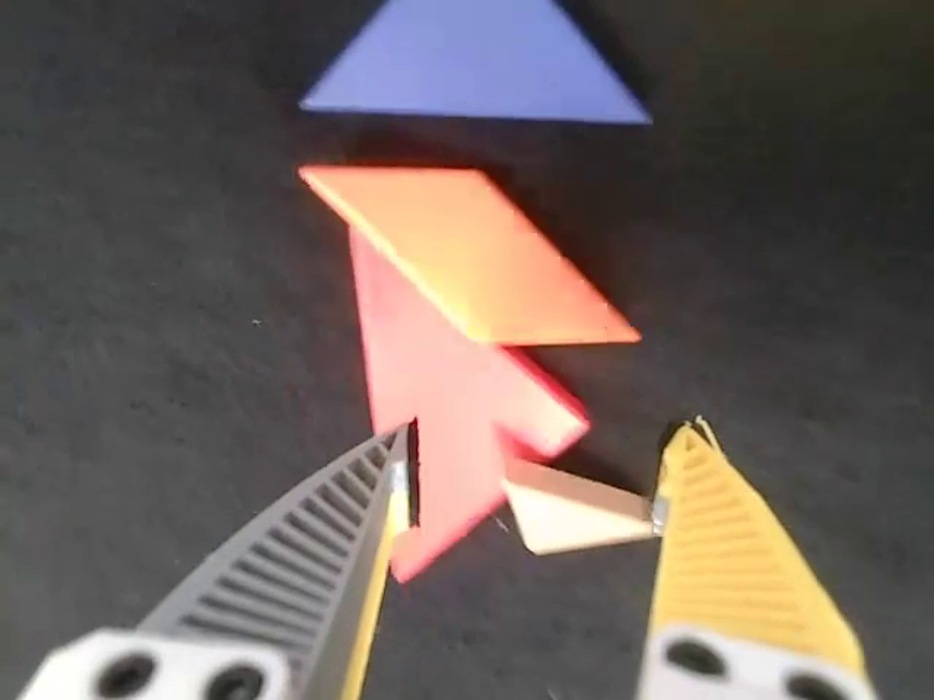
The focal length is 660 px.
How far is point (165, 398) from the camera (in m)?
0.162
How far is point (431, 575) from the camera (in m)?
0.175
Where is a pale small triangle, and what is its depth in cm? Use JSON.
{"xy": [577, 511], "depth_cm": 15.1}
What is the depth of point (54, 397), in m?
0.167
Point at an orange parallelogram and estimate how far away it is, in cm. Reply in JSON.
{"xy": [467, 255], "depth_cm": 12.9}
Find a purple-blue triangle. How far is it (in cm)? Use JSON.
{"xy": [476, 60], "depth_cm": 12.5}
